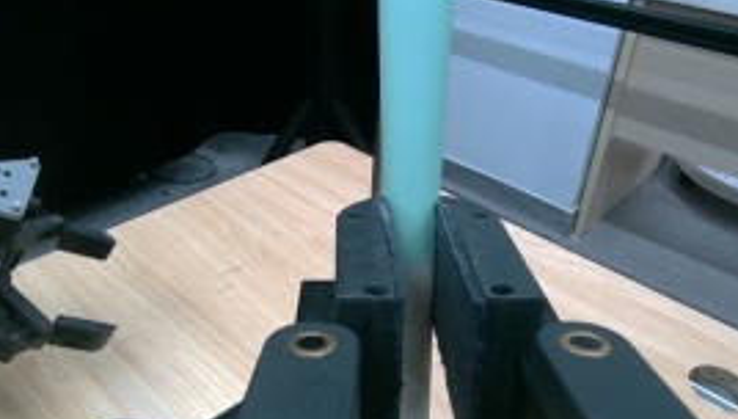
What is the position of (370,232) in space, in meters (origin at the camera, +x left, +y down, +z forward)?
(0.000, 0.004, 0.091)

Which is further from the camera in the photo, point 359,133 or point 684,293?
point 359,133

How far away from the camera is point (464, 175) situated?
6.158ft

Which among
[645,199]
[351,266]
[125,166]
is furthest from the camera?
[645,199]

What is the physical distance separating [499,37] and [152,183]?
3.634 feet

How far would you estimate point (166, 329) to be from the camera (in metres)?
0.52

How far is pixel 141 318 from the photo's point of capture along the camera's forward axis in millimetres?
530

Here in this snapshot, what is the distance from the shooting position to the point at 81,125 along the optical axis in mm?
1522

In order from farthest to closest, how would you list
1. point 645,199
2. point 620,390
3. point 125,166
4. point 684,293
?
point 645,199 → point 125,166 → point 684,293 → point 620,390

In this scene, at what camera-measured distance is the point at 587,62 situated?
149.0cm

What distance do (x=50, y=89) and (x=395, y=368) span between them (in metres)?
1.58

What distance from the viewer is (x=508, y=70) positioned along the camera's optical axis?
1651 mm

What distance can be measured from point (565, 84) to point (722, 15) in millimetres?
387

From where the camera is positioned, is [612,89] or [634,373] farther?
[612,89]

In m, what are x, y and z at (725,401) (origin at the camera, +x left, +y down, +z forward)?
(-0.285, 0.153, 0.480)

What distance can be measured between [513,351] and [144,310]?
1.699ft

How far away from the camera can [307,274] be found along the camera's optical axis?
23.35 inches

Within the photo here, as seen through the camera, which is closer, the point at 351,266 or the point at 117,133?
the point at 351,266

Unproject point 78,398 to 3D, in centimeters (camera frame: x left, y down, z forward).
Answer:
(22.3, 14.5, 45.3)

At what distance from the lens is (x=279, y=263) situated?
60.8 cm

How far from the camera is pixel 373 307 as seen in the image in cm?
7.5

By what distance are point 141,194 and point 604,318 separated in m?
1.51

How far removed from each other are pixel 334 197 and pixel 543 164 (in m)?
1.11
